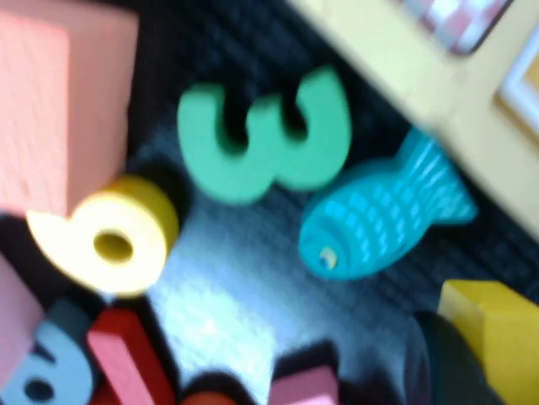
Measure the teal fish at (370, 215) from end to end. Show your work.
True size ≈ 3.7 cm
Endpoints: (300, 256), (453, 168)
Size in the image = √((453 − 300)² + (256 − 168)²) = 177 px
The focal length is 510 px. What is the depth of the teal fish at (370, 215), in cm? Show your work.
Distance from the camera = focal length × true size ÷ size in the image = 510 × 3.7 ÷ 177 = 10.7 cm
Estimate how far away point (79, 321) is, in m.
0.14
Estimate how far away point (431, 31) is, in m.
0.10
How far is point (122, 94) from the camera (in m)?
0.11
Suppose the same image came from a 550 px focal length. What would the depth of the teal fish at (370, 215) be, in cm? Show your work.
Distance from the camera = focal length × true size ÷ size in the image = 550 × 3.7 ÷ 177 = 11.5 cm
